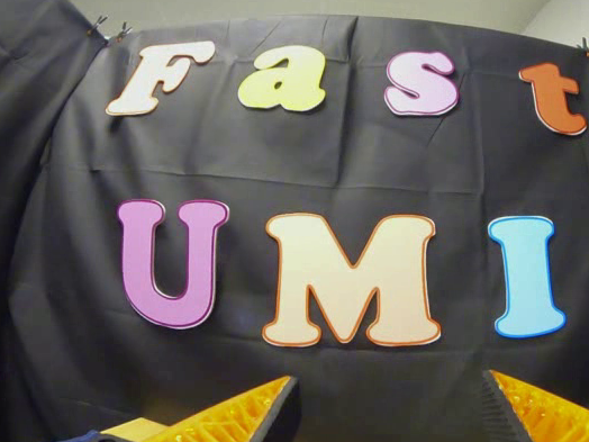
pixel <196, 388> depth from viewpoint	72 cm
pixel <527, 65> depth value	81 cm
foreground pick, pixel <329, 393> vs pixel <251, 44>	pixel <329, 393>
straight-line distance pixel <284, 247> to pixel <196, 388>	43 cm
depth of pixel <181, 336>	74 cm
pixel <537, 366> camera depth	57 cm
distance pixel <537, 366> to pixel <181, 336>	77 cm
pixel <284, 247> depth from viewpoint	74 cm
